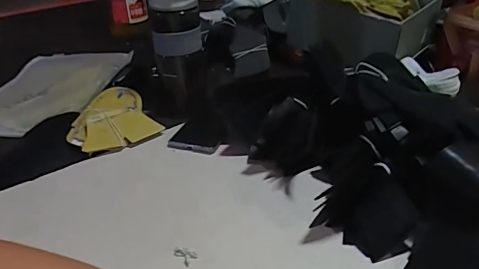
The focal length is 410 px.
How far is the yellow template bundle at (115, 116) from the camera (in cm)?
64.5
